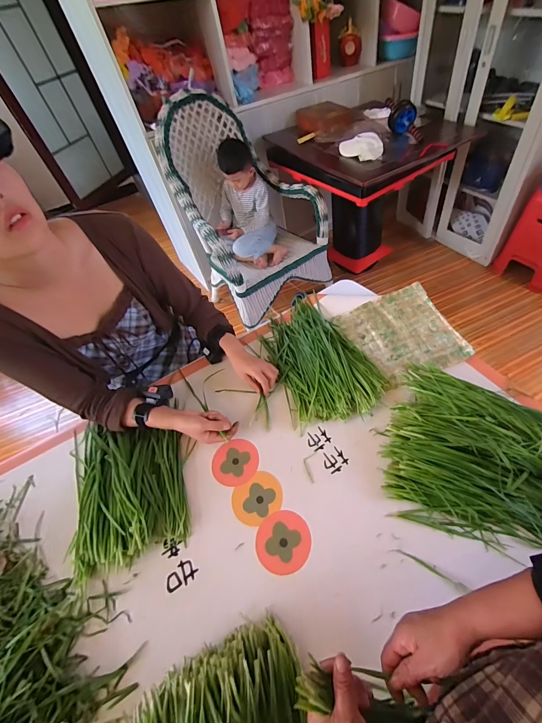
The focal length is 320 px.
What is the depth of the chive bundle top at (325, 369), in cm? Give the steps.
Opposite edges: (271, 320), (365, 414)
Actual size ≈ 32.7 cm
Size in pixels = √((365 - 271)² + (414 - 320)²) = 133 px
Depth = focal length × actual size / size in pixels = 320 × 32.7 / 133 = 78.7 cm
